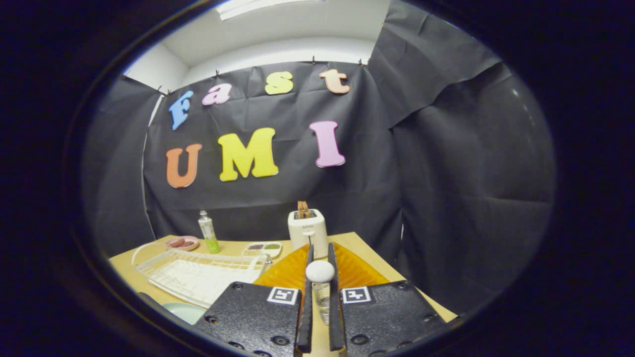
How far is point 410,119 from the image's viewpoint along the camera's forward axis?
26.25 inches

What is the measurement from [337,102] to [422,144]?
1.995ft

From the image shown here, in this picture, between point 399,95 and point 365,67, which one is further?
point 365,67

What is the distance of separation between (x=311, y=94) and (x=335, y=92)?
6.33 inches

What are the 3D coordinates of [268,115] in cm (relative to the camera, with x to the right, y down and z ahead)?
(-31.9, -45.3, 83.0)

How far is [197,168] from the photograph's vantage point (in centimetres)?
73.6

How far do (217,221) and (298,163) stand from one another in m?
0.609

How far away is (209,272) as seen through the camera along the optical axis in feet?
1.055

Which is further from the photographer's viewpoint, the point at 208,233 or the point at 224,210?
the point at 224,210

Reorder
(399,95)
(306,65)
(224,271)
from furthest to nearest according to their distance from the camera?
(306,65), (399,95), (224,271)

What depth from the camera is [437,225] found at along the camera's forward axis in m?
0.548

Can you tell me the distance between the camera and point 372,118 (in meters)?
0.913

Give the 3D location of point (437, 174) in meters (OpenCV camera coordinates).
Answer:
(0.494, -0.040, 0.550)

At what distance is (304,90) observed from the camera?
0.879m

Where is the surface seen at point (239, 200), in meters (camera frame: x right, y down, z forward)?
(-0.444, 0.112, 0.779)

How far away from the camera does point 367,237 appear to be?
842mm

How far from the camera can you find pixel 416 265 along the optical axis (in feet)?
2.141

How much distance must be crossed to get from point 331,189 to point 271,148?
1.358 feet

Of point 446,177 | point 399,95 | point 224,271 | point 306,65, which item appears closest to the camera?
point 224,271

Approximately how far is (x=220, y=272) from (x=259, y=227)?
446 millimetres

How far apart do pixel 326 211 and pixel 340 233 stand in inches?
6.29

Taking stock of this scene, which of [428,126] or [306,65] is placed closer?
[428,126]

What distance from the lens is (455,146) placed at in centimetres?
42.3
